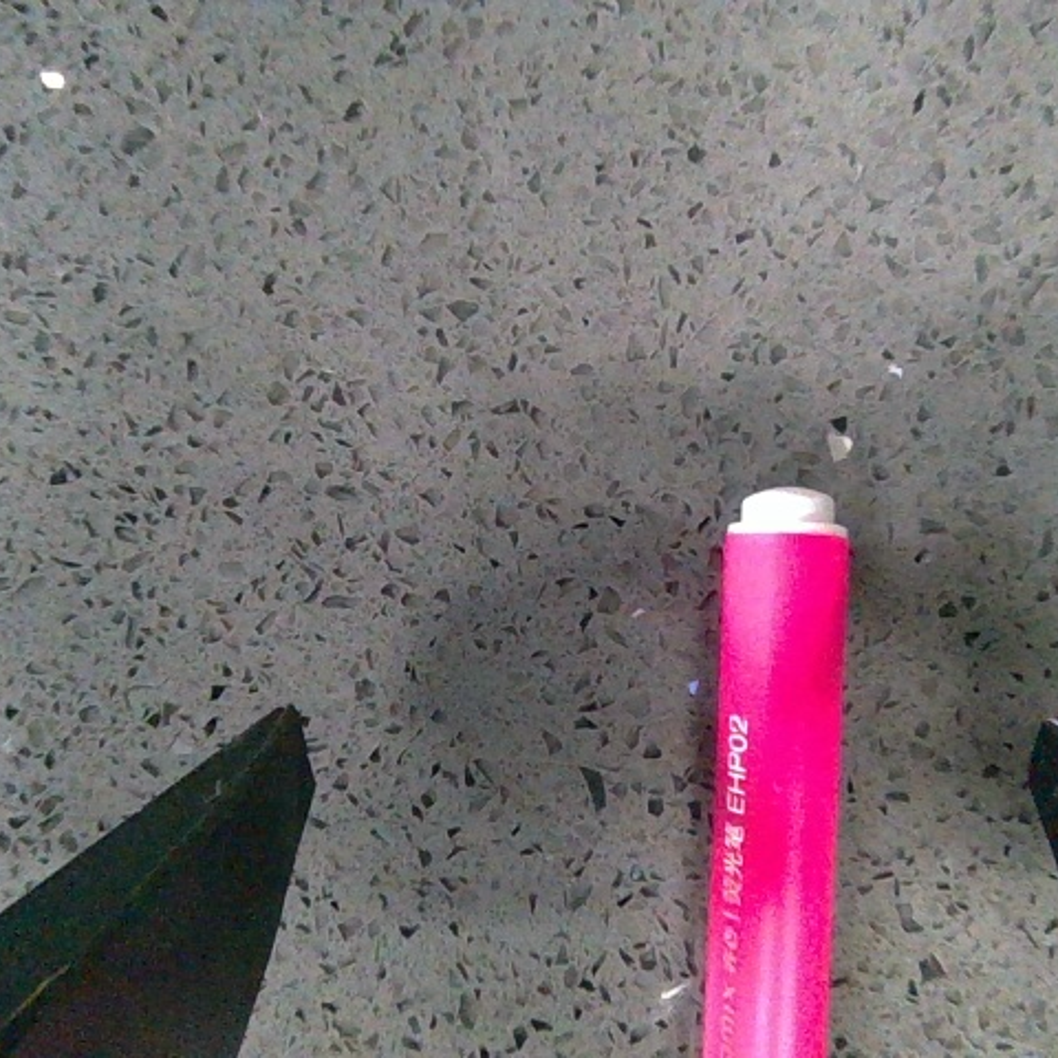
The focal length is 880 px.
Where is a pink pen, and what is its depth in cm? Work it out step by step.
Pixel: (787, 549)
Edge pixels: (716, 772), (837, 776)
Size in the image = √((837 − 716)² + (776 − 772)²) = 121 px
True size ≈ 1.4 cm
Distance from the camera = focal length × true size / size in the image = 880 × 1.4 / 121 = 10.2 cm
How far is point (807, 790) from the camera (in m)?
0.101
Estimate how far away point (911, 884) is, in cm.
11.2
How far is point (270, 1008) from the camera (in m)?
0.113
